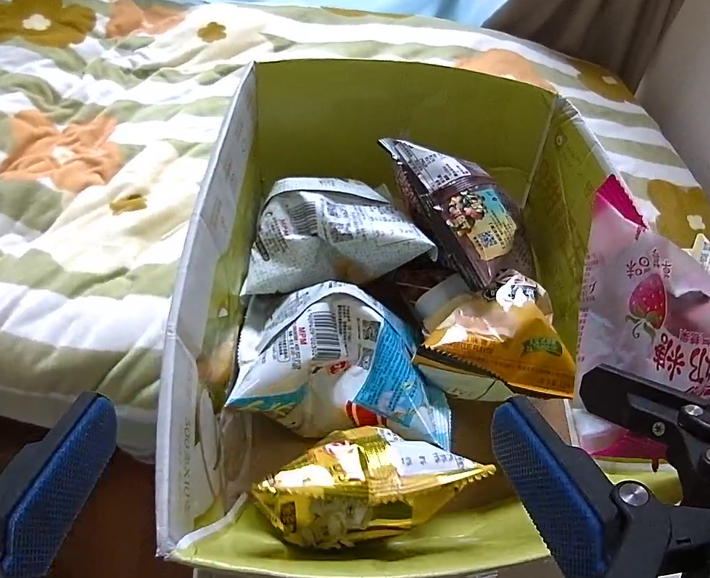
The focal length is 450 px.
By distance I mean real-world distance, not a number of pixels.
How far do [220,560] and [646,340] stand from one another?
0.545 feet

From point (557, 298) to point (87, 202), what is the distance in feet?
1.994

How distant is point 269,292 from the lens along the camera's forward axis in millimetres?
259

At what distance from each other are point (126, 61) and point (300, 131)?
707 mm

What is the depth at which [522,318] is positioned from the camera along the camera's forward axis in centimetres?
23.6

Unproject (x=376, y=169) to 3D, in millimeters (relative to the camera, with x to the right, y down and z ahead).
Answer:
(19, -96, 352)

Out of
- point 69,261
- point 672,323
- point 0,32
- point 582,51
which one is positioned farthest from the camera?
point 582,51

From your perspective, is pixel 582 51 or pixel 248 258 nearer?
pixel 248 258

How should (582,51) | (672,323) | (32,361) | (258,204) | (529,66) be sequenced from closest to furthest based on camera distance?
(672,323)
(258,204)
(32,361)
(529,66)
(582,51)

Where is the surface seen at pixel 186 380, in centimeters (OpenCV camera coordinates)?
(-6.4, 3.6, 16.0)

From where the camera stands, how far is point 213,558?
4.60 inches

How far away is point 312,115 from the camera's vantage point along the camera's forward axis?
12.17 inches

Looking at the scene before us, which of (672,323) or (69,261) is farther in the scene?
(69,261)

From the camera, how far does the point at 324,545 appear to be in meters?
0.162

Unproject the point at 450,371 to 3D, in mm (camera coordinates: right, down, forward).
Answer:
(51, 44, 231)

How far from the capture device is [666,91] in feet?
3.334

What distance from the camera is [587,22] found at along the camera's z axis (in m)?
1.077

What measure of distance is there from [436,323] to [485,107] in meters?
0.184

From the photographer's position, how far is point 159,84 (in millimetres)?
742

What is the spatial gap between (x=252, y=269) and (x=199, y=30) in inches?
32.37

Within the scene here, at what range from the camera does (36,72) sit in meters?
0.613

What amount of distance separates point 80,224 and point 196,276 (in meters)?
0.474

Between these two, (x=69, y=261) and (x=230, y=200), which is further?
(x=69, y=261)
